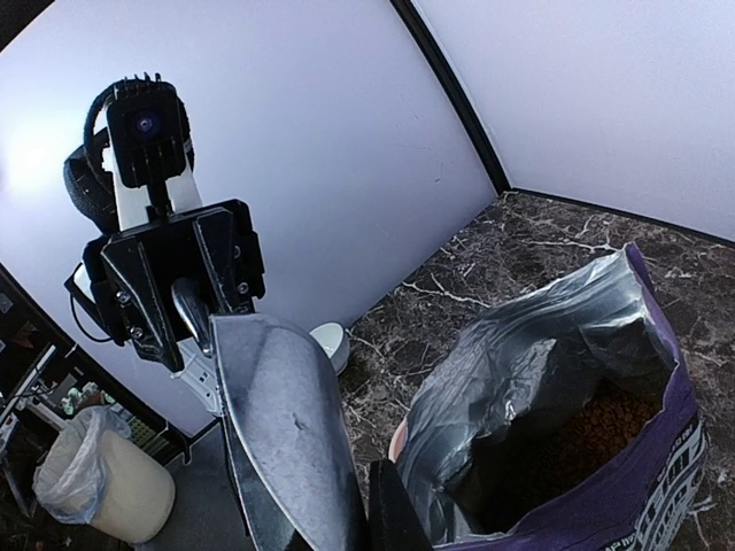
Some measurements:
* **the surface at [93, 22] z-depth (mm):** 522
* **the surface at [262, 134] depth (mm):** 716
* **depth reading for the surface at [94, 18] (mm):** 522
